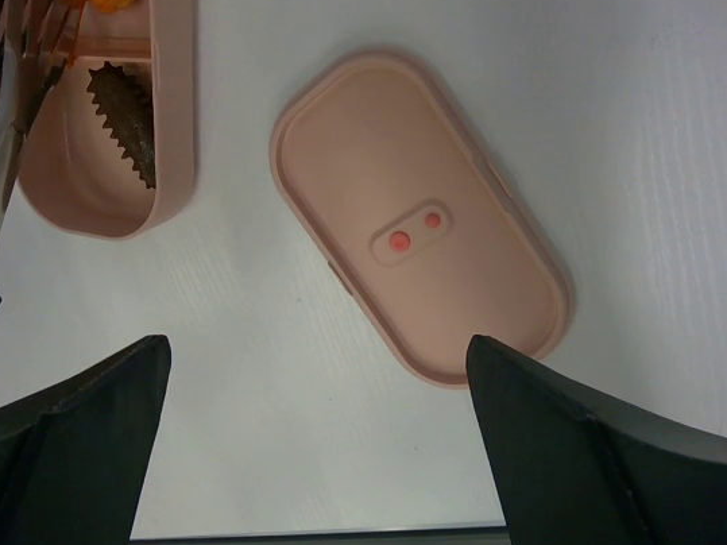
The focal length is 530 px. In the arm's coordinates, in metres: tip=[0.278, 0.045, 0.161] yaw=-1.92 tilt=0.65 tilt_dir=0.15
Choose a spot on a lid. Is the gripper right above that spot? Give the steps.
Lid: pixel (418, 217)
Going straight down, the gripper lands at: (414, 232)
Gap right in the picture ≈ 0.002 m
Gap up in the picture ≈ 0.008 m
Picture right, in the arm's axes = (cos(yaw), sin(yaw)) = (cos(-1.92), sin(-1.92)) = (-0.342, -0.940)
Picture up, in the arm's axes = (-sin(yaw), cos(yaw)) = (0.940, -0.342)
Move = gap right * picture right + gap up * picture up = 0.002 * (-0.342, -0.940) + 0.008 * (0.940, -0.342) = (0.007, -0.005) m
New position = tip + move = (0.278, 0.045) + (0.007, -0.005) = (0.285, 0.040) m
Length of the move = sqrt(0.007^2 + (-0.005)^2) = 0.009 m
Lined up (within 0.02 m)? 0.009 < 0.02, so yes
